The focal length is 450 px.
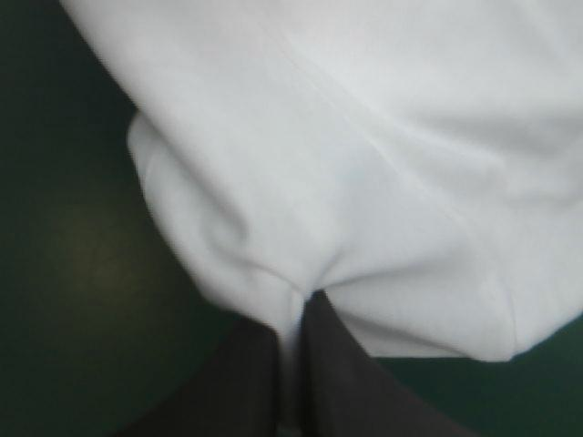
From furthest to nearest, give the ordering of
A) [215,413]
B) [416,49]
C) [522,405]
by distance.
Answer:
[522,405] → [416,49] → [215,413]

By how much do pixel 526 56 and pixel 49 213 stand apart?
0.202 m

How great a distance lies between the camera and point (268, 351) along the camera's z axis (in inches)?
3.28

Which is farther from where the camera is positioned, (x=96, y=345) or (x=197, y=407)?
(x=96, y=345)

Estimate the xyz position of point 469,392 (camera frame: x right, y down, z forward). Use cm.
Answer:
(8.9, 9.7, 22.3)

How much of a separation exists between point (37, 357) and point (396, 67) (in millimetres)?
192

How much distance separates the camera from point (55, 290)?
0.195m

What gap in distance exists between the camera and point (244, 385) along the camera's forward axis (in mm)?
71

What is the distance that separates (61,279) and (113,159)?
0.058 metres

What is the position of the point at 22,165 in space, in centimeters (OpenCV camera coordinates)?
(-10.6, -1.2, 18.1)

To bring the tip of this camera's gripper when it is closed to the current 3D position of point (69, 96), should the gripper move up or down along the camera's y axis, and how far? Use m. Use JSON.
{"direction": "up", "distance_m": 0.070}

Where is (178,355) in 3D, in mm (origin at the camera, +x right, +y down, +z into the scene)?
(-49, 72, 204)

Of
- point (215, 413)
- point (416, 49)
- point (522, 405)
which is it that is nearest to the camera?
point (215, 413)

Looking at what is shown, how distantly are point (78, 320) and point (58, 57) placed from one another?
109mm

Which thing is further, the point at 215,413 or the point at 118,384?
the point at 118,384

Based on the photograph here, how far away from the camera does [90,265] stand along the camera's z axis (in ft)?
0.639

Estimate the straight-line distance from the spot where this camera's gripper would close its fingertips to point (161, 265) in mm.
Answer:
95

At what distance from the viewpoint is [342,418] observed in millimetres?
62

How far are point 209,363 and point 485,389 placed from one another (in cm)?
19.4

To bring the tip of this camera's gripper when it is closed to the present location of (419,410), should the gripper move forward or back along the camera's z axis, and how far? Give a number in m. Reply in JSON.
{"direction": "back", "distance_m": 0.055}

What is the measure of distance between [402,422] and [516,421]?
0.697 ft

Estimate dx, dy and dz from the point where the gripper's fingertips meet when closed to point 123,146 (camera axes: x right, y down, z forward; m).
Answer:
(-0.068, -0.052, 0.062)

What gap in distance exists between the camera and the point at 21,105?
0.175 meters

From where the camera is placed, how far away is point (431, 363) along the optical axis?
8.54 inches

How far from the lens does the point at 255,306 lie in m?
0.099

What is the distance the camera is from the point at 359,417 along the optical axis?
2.45 inches

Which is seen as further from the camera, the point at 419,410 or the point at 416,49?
the point at 416,49
